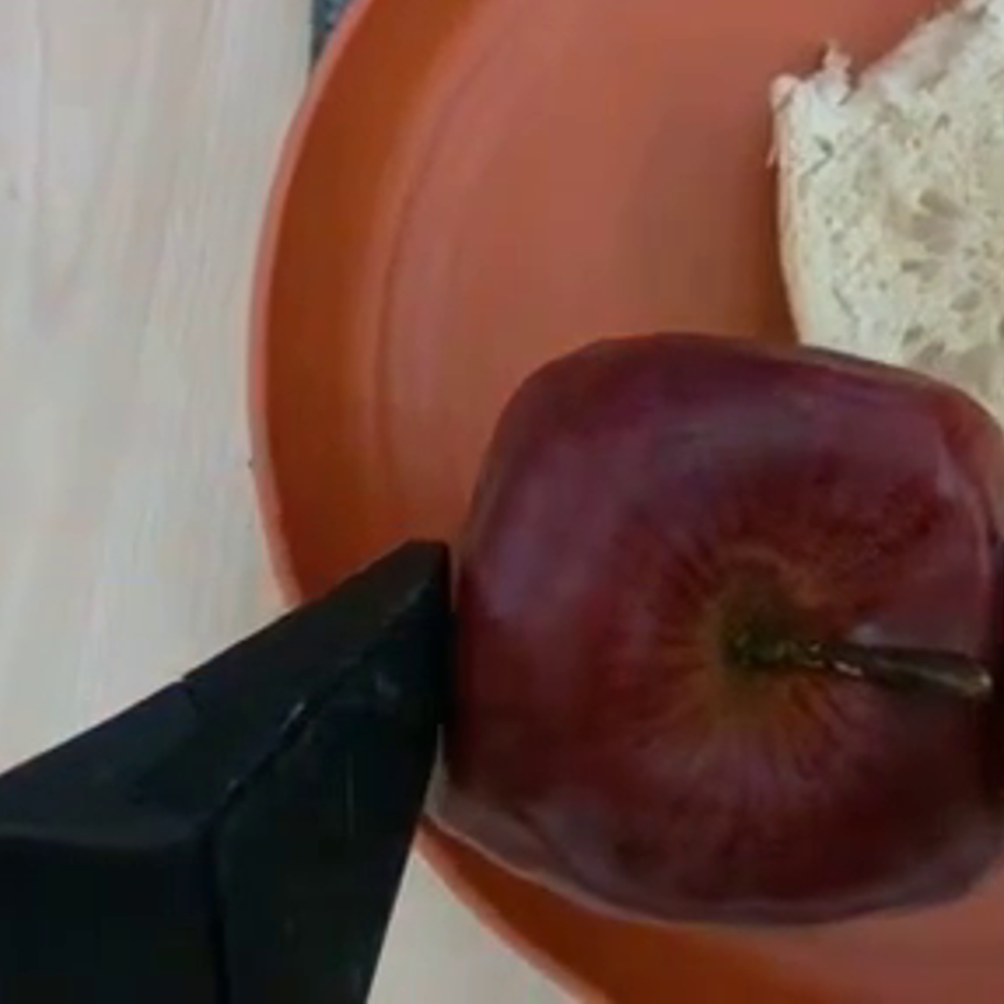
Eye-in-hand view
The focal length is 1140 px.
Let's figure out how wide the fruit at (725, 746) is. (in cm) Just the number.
4.5

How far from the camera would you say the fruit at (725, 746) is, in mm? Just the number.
88

